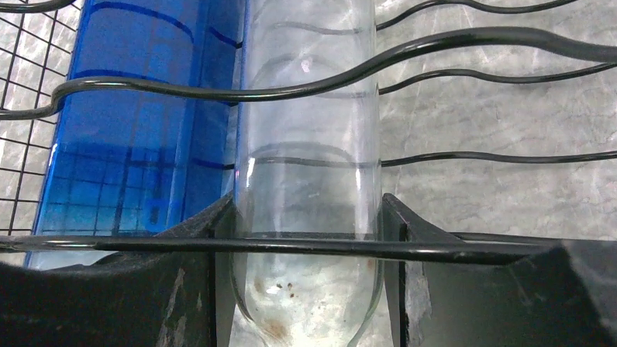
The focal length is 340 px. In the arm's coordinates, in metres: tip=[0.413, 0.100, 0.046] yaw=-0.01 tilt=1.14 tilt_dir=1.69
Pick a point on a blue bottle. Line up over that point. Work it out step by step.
Blue bottle: pixel (140, 122)
Spot straight below the gripper: (314, 201)
Gap right in the picture ≈ -0.077 m
Gap up in the picture ≈ 0.035 m
Picture right, in the arm's axes = (cos(yaw), sin(yaw)) = (cos(-0.01), sin(-0.01)) = (1.000, -0.010)
Picture up, in the arm's axes = (-sin(yaw), cos(yaw)) = (0.010, 1.000)
Move = gap right * picture right + gap up * picture up = -0.077 * (1.000, -0.010) + 0.035 * (0.010, 1.000) = (-0.077, 0.036) m
Target = tip + move = (0.413, 0.100) + (-0.077, 0.036) = (0.336, 0.136) m
Length of the move = sqrt((-0.077)^2 + 0.036^2) = 0.085 m
Lined up to begin with (within 0.02 m)? 0.085 >= 0.02, so no
